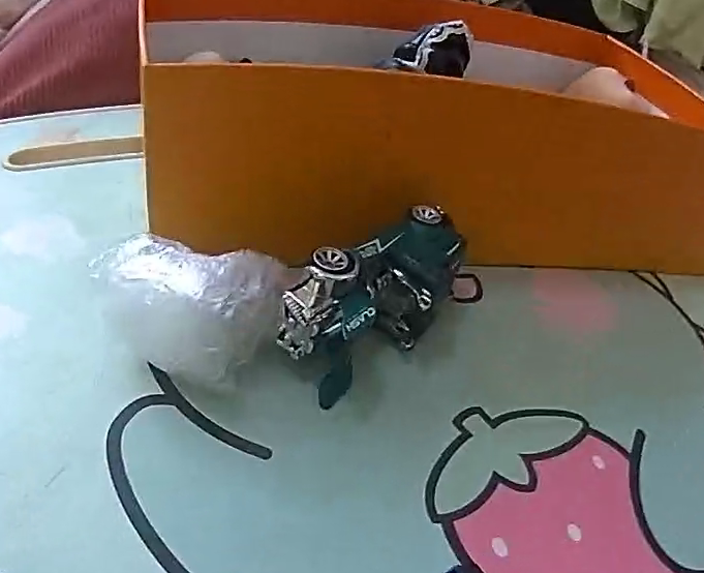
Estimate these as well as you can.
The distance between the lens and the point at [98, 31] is 31cm.
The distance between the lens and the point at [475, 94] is 17cm.
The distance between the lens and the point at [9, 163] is 23cm.
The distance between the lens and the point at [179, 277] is 14cm.
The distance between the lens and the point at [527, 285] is 22cm.
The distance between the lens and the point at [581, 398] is 18cm.
